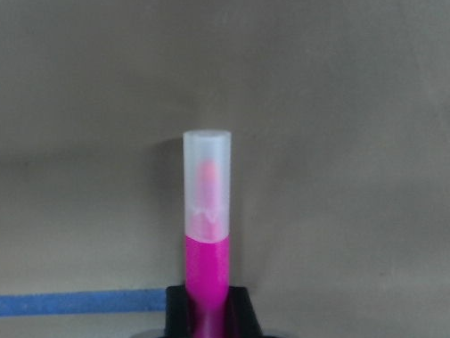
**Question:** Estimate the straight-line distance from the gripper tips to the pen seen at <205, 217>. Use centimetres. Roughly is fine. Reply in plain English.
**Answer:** The pen seen at <205, 217> sits 5 cm from the gripper's fingertips.

